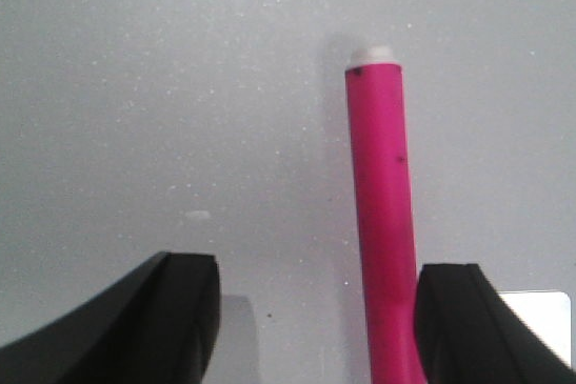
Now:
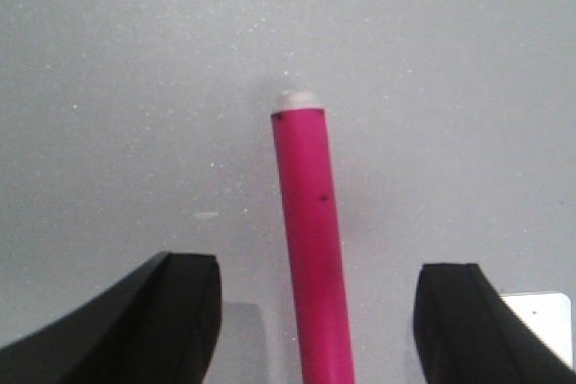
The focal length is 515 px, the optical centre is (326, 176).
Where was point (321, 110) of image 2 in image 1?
[399, 67]
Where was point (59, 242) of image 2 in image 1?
[114, 200]
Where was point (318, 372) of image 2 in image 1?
[388, 344]
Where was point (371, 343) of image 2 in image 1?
hidden
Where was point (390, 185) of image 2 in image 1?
[462, 152]
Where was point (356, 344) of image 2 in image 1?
hidden
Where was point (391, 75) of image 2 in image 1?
[468, 34]
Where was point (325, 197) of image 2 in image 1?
[401, 158]
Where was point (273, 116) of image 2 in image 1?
[348, 72]
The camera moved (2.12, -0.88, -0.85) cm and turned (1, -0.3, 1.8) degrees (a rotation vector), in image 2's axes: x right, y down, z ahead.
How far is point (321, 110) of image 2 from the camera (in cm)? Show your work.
In image 1: (399, 67)
Lens distortion: small
Corrected for the turn = (399, 67) rotated by (-1, 0.3, -1.8) degrees = (398, 74)
Shift in x = 398 - 321 = 77 px
Pixels from centre = 398 - 326 = 72 px
Depth = (focal length · move right - pixels from centre · move ahead) / shift = (515 · 2.12 - 72 · (-0.85)) / 77 = (1091.8 - (-61.2)) / 77 = 1153 / 77 = 15.0 cm
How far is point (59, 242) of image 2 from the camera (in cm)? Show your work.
In image 1: (114, 200)
Lens distortion: small
Corrected for the turn = (114, 200) rotated by (-1, 0.3, -1.8) degrees = (118, 216)
Shift in x = 118 - 59 = 59 px
Pixels from centre = 118 - 326 = -208 px
Depth = (focal length · move right - pixels from centre · move ahead) / shift = (515 · 2.12 - (-208) · (-0.85)) / 59 = (1091.8 - 176.8) / 59 = 915 / 59 = 15.5 cm
